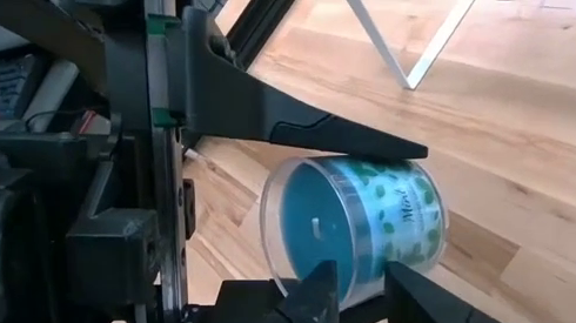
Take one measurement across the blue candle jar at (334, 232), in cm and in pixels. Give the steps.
True size ≈ 6.3 cm
Endpoints: (261, 232), (444, 232)
Apparent size = 444 - 261 = 183 px
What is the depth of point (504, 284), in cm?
27.9
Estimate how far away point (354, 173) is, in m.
0.113
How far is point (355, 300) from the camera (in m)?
0.113
